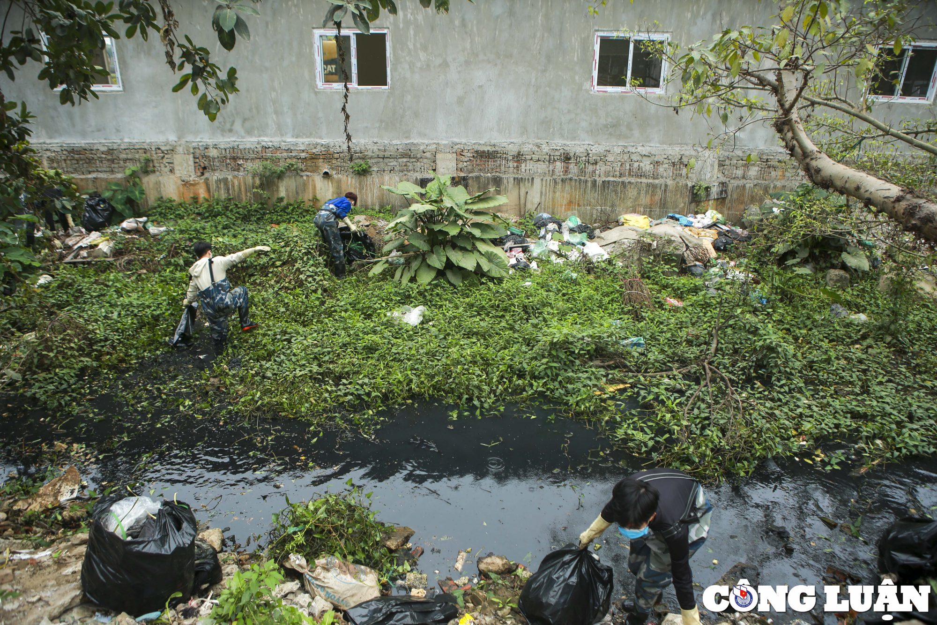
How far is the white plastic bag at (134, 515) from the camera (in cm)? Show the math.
Endpoints: (146, 496), (111, 532)
Physical size: about 25.8 cm
Size in pixels = sqrt((146 - 111)^2 + (532 - 496)^2) = 50 px
Focal length: about 500 px
Distance = focal length * physical size / size in pixels = 500 * 25.8 / 50 = 258.0 cm
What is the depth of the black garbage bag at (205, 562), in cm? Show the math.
Endpoints: (198, 539), (195, 592)
Physical size: about 29.5 cm
Size in pixels = sqrt((198 - 195)^2 + (592 - 539)^2) = 53 px
Distance = focal length * physical size / size in pixels = 500 * 29.5 / 53 = 278.3 cm
